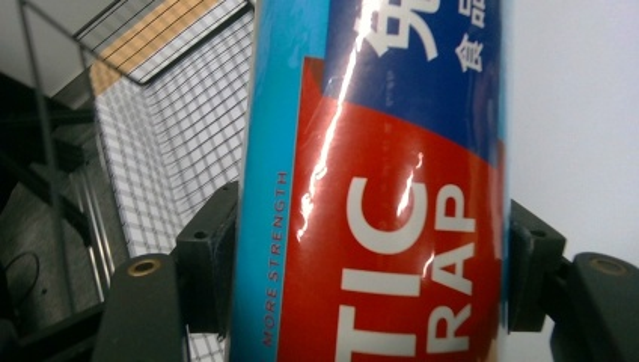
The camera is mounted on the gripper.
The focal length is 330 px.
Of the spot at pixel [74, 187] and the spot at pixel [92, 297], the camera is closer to the spot at pixel [92, 297].
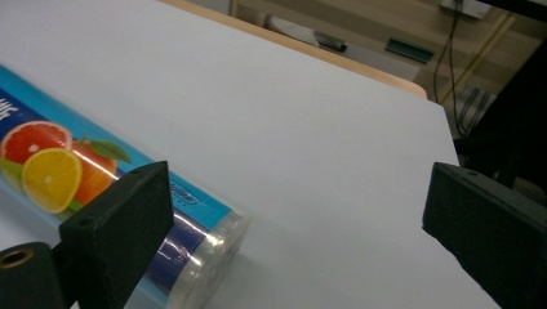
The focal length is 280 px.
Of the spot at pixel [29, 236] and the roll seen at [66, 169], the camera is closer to the roll seen at [66, 169].
